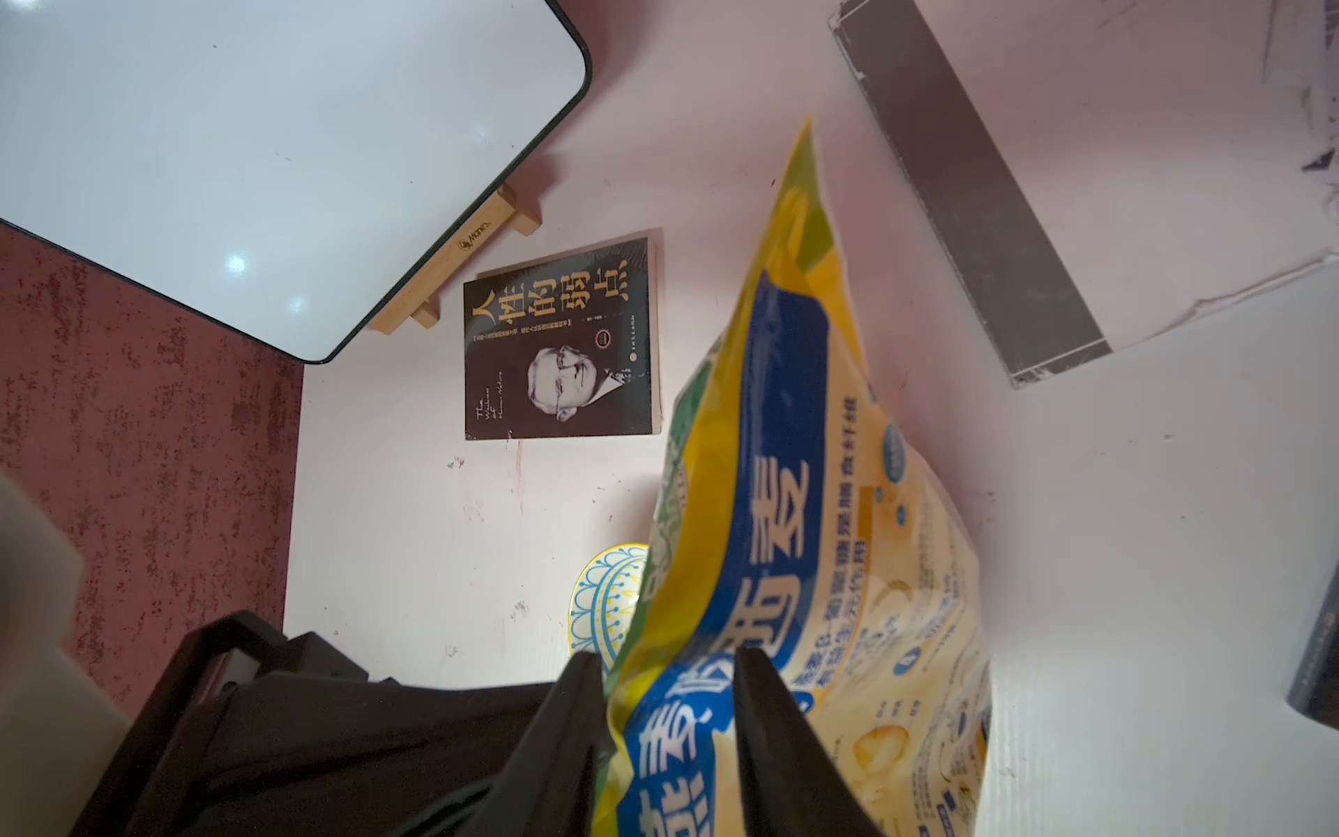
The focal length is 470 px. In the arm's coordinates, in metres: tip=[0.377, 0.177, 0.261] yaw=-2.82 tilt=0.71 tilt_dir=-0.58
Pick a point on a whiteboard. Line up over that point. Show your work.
Whiteboard: at (307, 140)
Going straight down, the gripper lands at: (664, 678)
Error right in the picture ≈ -0.347 m
Error up in the picture ≈ 0.254 m
Picture right, in the arm's axes = (cos(yaw), sin(yaw)) = (cos(-2.82), sin(-2.82)) = (-0.949, -0.316)
Picture up, in the arm's axes = (-sin(yaw), cos(yaw)) = (0.316, -0.949)
Move = error right × picture right + error up × picture up = -0.347 × (-0.949, -0.316) + 0.254 × (0.316, -0.949) = (0.410, -0.131) m
Goal = tip + move = (0.377, 0.177) + (0.410, -0.131) = (0.787, 0.046) m
Distance to move = √(0.410² + (-0.131)²) = 0.430 m
Already lined up (within 0.02 m)? 0.430 ≥ 0.02, so no
